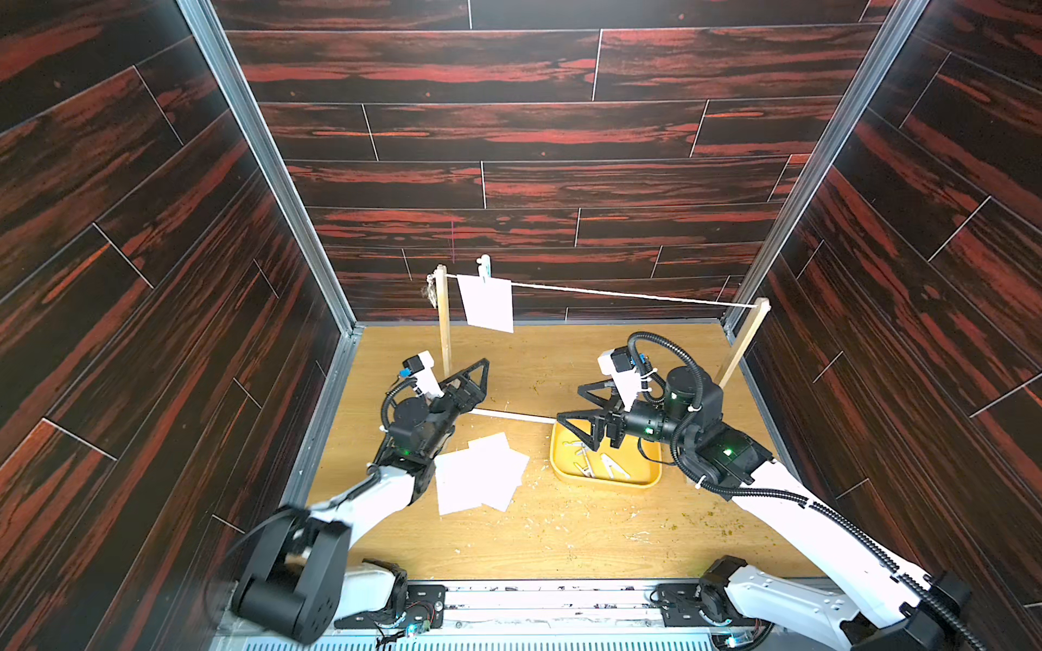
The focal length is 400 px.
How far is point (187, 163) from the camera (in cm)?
66.7
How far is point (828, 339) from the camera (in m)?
0.856
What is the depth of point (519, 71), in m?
0.733
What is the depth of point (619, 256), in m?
1.055
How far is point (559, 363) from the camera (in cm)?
112.4
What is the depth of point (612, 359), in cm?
58.8
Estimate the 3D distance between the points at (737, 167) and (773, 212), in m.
0.180
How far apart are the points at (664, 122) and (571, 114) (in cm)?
19.1
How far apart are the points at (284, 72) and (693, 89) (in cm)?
77.4
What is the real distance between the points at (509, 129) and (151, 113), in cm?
58.3
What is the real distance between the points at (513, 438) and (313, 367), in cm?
58.0
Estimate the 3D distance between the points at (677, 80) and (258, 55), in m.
0.779
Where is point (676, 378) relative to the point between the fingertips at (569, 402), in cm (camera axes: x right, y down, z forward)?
13.0, -4.5, -13.2
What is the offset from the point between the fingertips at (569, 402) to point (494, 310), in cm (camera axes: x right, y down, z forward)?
-12.9, -16.2, 5.0
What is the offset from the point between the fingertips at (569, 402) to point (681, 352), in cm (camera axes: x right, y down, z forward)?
10.0, -7.9, -22.1
